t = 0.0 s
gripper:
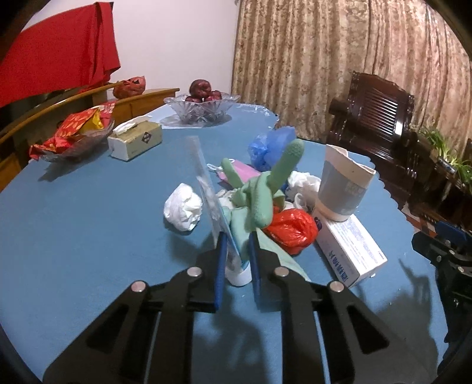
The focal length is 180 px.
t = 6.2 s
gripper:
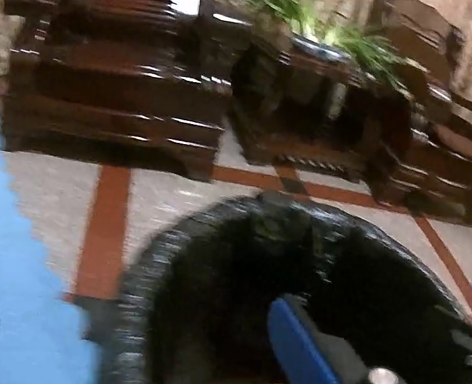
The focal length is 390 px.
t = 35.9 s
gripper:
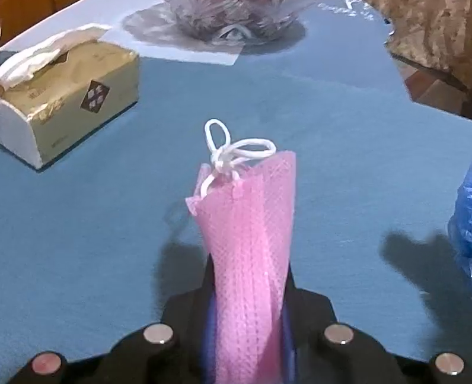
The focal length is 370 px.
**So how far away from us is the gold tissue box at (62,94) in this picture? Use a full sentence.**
The camera's distance to the gold tissue box at (62,94) comes out to 9.2 inches.

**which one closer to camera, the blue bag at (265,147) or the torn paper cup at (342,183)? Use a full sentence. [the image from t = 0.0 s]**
From the camera's viewpoint, the closer of the blue bag at (265,147) and the torn paper cup at (342,183) is the torn paper cup.

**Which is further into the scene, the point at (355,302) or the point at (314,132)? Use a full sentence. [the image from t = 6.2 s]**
For the point at (355,302) versus the point at (314,132), the deeper object is the point at (314,132).

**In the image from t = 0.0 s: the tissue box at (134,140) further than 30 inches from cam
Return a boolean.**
False

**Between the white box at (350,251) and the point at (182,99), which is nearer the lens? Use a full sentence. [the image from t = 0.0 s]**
Comparing the point at (182,99) and the white box at (350,251), the smaller distance from the camera belongs to the white box at (350,251).

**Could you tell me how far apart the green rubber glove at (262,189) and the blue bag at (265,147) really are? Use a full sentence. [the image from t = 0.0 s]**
The Euclidean distance from the green rubber glove at (262,189) to the blue bag at (265,147) measures 5.6 inches.

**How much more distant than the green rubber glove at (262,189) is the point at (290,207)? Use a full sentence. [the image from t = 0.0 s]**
From the viewpoint, the point at (290,207) is farther than the green rubber glove at (262,189) by approximately 1.7 inches.

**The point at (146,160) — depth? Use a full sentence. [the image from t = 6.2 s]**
From the lens, the point at (146,160) is about 55.9 inches away.

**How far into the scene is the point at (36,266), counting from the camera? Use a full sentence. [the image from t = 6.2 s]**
From the look of it, the point at (36,266) is 9.9 inches from the camera.

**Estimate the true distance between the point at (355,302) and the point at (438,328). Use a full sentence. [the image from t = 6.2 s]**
As the crow flies, the point at (355,302) to the point at (438,328) is 4.0 inches.

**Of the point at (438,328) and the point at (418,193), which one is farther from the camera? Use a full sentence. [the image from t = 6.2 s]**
Between the point at (418,193) and the point at (438,328), the greater distance from the camera belongs to the point at (418,193).

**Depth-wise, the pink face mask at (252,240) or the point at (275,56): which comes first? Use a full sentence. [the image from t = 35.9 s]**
Depth-wise, of the pink face mask at (252,240) and the point at (275,56), the nearer is the pink face mask at (252,240).

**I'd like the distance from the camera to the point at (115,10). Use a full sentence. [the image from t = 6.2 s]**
From the look of it, the point at (115,10) is 60.7 inches from the camera.

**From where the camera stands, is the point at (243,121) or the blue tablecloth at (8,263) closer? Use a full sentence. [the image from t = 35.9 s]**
In the comparison between the point at (243,121) and the blue tablecloth at (8,263), the closer to the camera is the blue tablecloth at (8,263).

